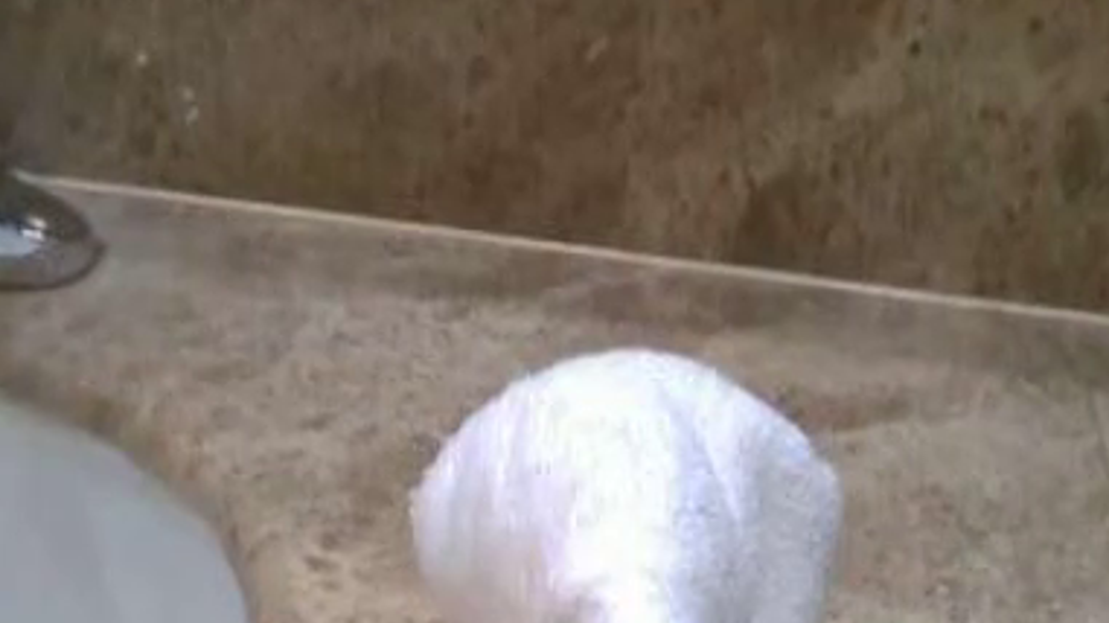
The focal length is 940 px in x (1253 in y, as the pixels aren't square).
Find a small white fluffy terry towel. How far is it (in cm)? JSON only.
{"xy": [624, 528], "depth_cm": 20.3}
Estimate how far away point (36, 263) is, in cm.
38.3
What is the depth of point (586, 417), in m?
0.22
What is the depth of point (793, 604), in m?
0.23
